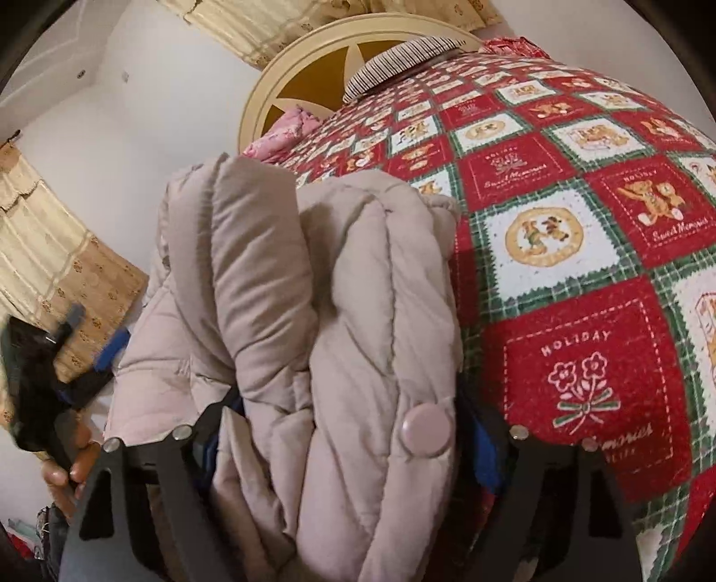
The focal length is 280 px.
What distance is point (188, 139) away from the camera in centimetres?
149.5

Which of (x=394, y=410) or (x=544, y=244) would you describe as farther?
(x=544, y=244)

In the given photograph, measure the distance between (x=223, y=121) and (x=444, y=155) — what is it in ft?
6.102

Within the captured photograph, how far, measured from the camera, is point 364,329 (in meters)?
0.082

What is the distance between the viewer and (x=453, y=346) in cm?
7.9

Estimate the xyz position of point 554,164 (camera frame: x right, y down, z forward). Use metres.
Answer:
(0.147, -0.101, 0.136)

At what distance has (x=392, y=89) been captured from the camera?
0.816m

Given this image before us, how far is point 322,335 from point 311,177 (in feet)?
1.536

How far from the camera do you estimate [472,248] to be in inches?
5.95

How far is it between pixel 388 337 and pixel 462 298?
74 mm

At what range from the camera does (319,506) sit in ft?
0.201

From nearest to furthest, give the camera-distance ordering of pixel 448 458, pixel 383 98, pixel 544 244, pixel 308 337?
pixel 448 458
pixel 308 337
pixel 544 244
pixel 383 98

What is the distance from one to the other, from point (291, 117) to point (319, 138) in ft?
2.071

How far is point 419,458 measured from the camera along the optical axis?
66 mm

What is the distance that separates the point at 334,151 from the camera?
518 millimetres

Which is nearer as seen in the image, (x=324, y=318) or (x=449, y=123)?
(x=324, y=318)

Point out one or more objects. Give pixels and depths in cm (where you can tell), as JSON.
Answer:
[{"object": "bed", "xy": [582, 269], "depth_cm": 9.1}, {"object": "headboard", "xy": [287, 85], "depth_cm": 118.6}, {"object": "curtain", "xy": [58, 269]}, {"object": "pillow", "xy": [403, 58]}, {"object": "coat", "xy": [313, 314], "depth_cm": 9.0}]

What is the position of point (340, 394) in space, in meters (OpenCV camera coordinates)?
(-0.003, 0.026, 0.076)
